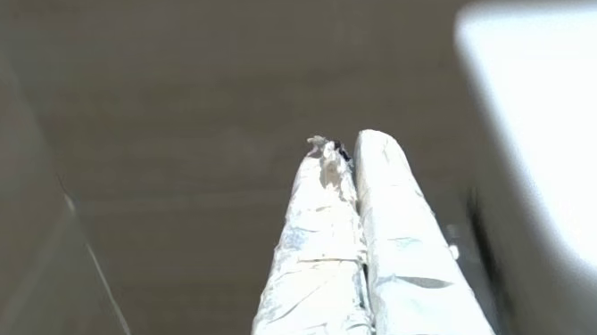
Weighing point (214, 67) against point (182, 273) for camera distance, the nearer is point (214, 67).
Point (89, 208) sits 446 mm from the camera.
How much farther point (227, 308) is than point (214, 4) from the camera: 164 mm.
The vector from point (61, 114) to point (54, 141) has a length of 24 mm.
